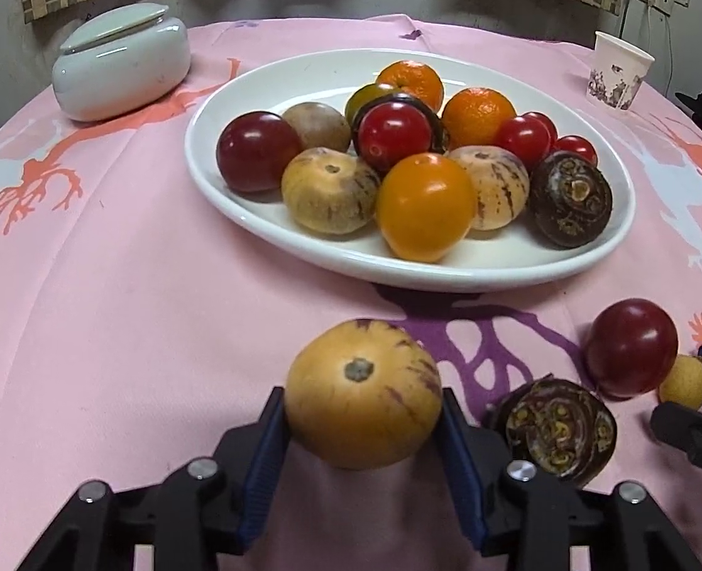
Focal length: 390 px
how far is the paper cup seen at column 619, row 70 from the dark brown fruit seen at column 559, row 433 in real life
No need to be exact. 15 inches
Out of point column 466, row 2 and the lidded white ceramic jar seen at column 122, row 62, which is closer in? the lidded white ceramic jar seen at column 122, row 62
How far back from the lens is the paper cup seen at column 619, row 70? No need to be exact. 11 inches
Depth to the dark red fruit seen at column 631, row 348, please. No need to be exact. 4 inches
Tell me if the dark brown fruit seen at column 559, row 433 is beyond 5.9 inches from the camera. no
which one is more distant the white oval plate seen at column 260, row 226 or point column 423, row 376 the white oval plate seen at column 260, row 226
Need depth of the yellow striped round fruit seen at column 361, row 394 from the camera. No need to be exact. 4 inches
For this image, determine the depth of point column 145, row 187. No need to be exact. 8 inches
